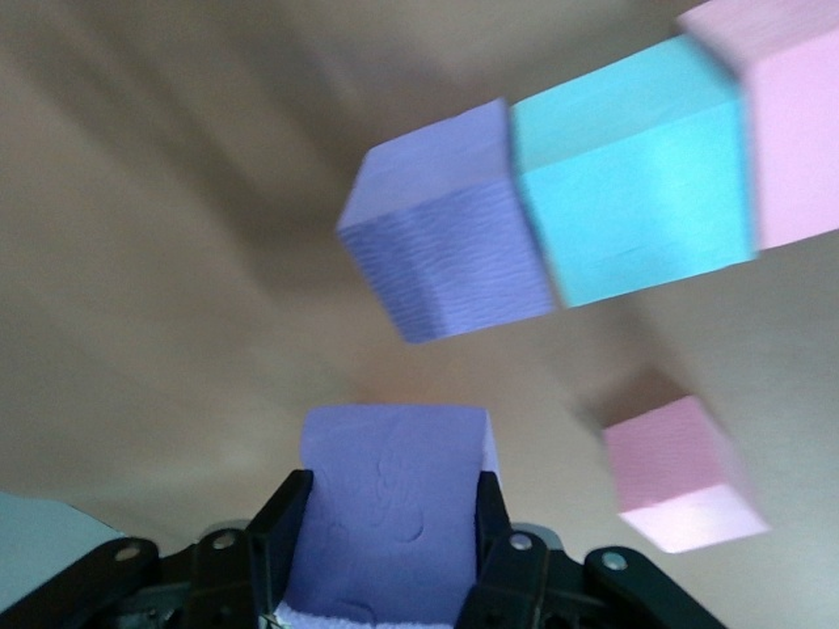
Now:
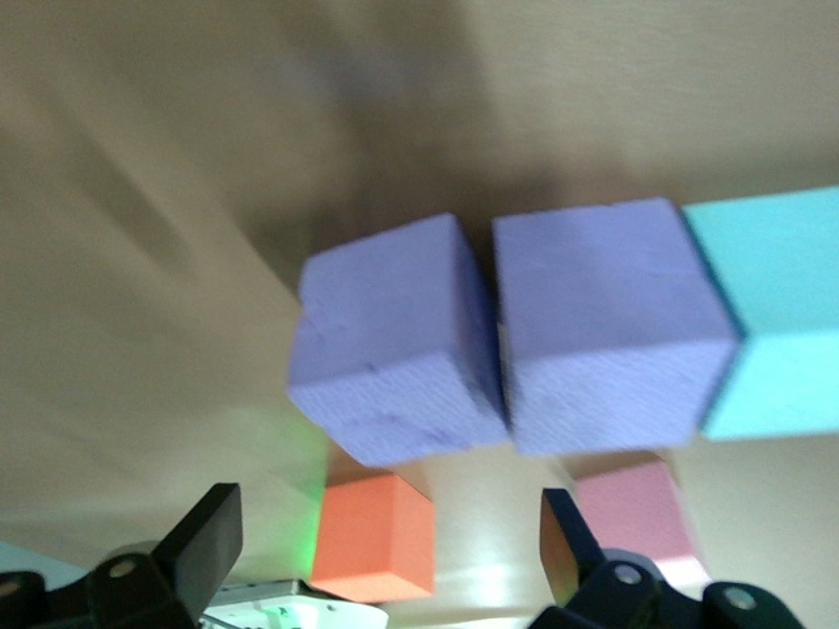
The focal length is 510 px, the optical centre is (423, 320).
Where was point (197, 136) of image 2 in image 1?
[168, 65]
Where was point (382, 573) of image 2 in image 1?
hidden
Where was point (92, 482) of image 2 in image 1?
[157, 445]
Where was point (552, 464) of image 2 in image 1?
[570, 407]
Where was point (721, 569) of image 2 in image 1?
[832, 569]
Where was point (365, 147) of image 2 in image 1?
[293, 52]
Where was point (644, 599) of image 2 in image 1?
on the gripper
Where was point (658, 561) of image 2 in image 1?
[687, 496]
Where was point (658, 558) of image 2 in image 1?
[687, 493]
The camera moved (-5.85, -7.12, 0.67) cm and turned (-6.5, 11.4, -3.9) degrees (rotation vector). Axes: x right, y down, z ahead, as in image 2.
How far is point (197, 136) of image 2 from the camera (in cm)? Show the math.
Match in image 1: (168, 65)
Lens distortion: small
Without the rotation = (168, 65) rotated by (6.5, -11.4, 3.9) degrees = (23, -80)
Disparity in y = -80 − 136 = -216 px
Pixels from centre = -80 − 320 = -400 px
Depth = (focal length × move down − pixels from centre × move ahead) ÷ disparity = (510 × (-7.12) − (-400) × 0.67) ÷ (-216) = (-3631.2 − (-268)) ÷ (-216) = -3363.2 ÷ (-216) = 15.6 cm
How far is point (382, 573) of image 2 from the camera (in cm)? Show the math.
Match in image 1: hidden, so can't triangulate
Estimated depth ≈ 30.2 cm
